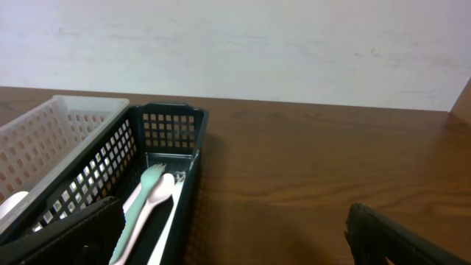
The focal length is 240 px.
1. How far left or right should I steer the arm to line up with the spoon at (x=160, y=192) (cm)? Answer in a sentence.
The off-center distance of the spoon at (x=160, y=192) from the gripper centerline is 9.3cm to the left.
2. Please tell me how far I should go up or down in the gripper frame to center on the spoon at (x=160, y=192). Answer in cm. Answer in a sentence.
For the arm to point straight at the spoon at (x=160, y=192), its up/down shift in the gripper frame is 12.5cm down.
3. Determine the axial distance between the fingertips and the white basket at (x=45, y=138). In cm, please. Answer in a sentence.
The axial distance from the jaws to the white basket at (x=45, y=138) is 23.1cm.
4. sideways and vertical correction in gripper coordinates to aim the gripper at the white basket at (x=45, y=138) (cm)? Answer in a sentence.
The alignment correction needed for the white basket at (x=45, y=138) in the tool frame is 27.2cm to the left and 8.0cm down.
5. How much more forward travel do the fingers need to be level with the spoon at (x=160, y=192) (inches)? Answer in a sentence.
The spoon at (x=160, y=192) lies ahead of the gripper tips, along the gripper axis, by 6.7in.
